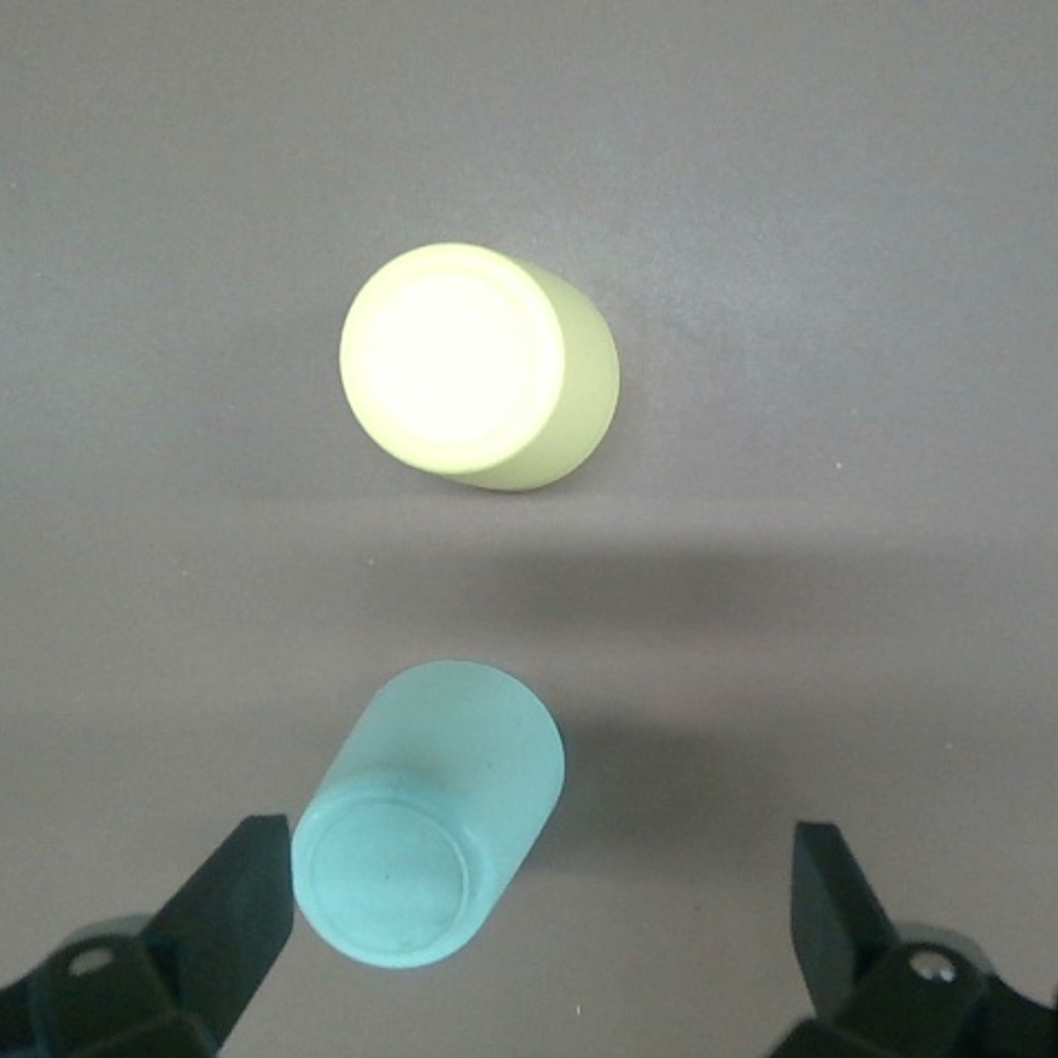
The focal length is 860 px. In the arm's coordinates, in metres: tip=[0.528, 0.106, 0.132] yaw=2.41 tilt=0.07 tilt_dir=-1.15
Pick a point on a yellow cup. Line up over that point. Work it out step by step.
Yellow cup: pixel (479, 364)
Going straight down, the gripper lands at: (598, 668)
Error right in the image ≈ -0.022 m
Error up in the image ≈ 0.097 m
Image right, in the arm's axes = (cos(yaw), sin(yaw)) = (cos(2.41), sin(2.41)) = (-0.744, 0.668)
Image up, in the arm's axes = (-sin(yaw), cos(yaw)) = (-0.668, -0.744)
Move = error right * image right + error up * image up = -0.022 * (-0.744, 0.668) + 0.097 * (-0.668, -0.744) = (-0.048, -0.087) m
Target = tip + move = (0.528, 0.106) + (-0.048, -0.087) = (0.480, 0.019) m
Length of the move = sqrt((-0.048)^2 + (-0.087)^2) = 0.099 m
Lined up before moving (within 0.02 m)? 0.099 >= 0.02, so no
